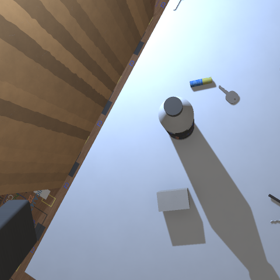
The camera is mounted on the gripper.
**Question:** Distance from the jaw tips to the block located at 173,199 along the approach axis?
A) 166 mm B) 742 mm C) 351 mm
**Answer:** C

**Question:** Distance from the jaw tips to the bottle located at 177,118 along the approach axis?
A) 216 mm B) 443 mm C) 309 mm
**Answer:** C

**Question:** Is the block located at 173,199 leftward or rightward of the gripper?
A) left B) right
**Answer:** B

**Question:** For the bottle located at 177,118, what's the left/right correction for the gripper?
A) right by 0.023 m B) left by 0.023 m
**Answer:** A

